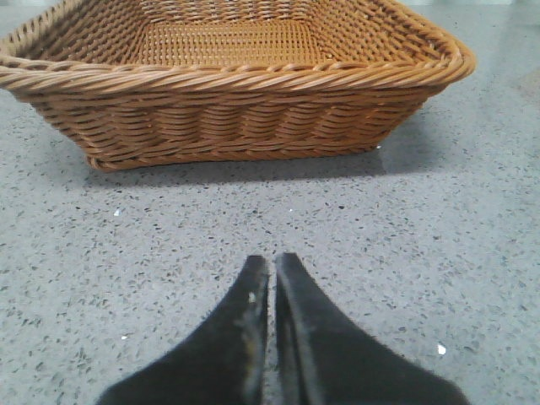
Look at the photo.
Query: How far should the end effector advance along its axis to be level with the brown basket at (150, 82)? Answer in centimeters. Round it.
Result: 9
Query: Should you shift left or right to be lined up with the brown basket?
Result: left
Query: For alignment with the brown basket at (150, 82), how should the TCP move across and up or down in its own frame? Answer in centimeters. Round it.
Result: 5 to the left, 5 up
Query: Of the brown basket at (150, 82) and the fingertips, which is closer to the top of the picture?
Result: the brown basket at (150, 82)
